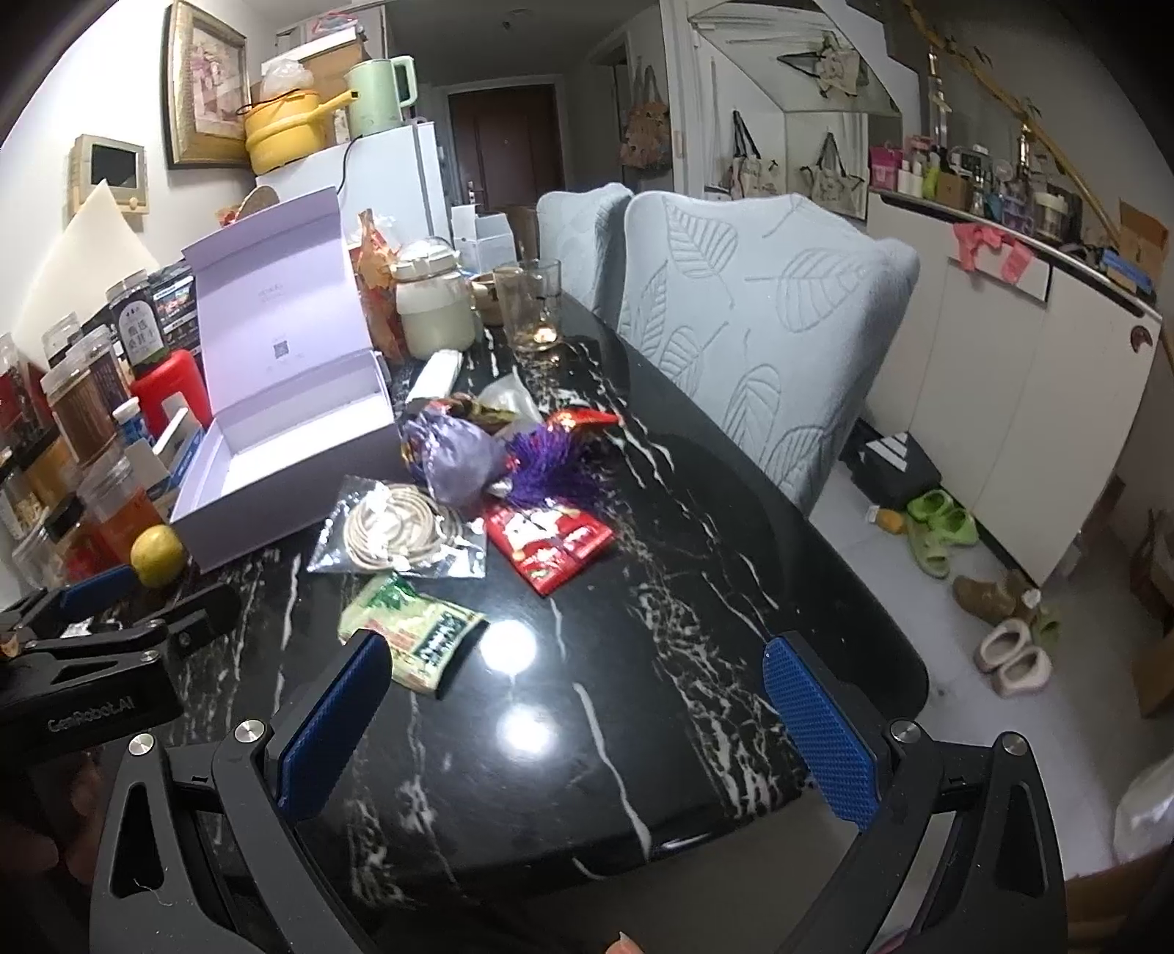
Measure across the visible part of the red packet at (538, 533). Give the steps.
Real size ≈ 5.1 cm
Endpoints: (510, 561), (567, 507)
Size in pixels = √((567 − 510)² + (561 − 507)²) = 79 px
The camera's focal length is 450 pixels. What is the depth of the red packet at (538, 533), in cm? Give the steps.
Depth = focal length × real size / size in pixels = 450 × 5.1 / 79 = 29.1 cm
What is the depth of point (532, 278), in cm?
48.7
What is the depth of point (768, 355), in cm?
37.1
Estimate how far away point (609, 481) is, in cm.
34.0
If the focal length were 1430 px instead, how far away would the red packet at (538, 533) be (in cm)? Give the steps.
Depth = focal length × real size / size in pixels = 1430 × 5.1 / 79 = 92.3 cm
